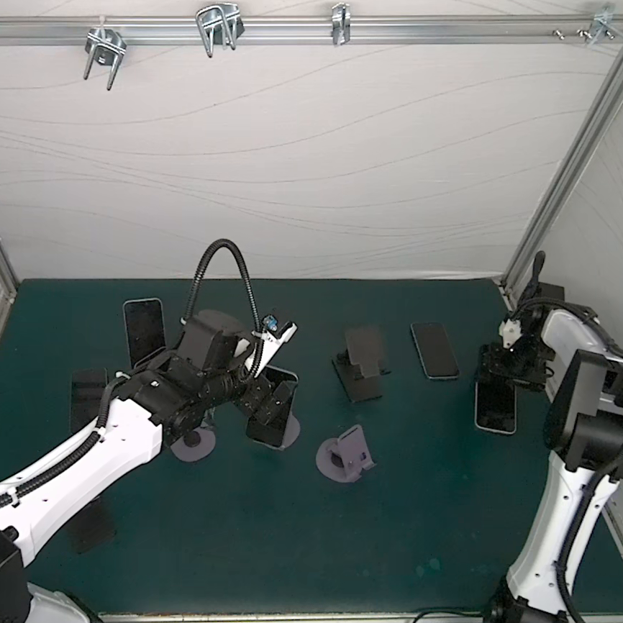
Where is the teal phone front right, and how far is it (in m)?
(435, 347), 1.119 m
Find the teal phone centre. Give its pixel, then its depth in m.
(262, 424), 0.732 m
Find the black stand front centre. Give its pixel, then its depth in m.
(96, 524), 0.873 m
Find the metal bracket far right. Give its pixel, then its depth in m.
(602, 20), 0.784 m
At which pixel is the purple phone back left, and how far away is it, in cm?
(142, 316), 97.9 cm
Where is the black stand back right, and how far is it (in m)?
(360, 372), 0.995 m
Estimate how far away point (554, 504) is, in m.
0.635
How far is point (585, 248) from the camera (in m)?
1.014
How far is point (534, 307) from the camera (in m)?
0.828
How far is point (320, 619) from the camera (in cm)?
79.8
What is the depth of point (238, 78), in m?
0.905
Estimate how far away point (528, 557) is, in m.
0.668
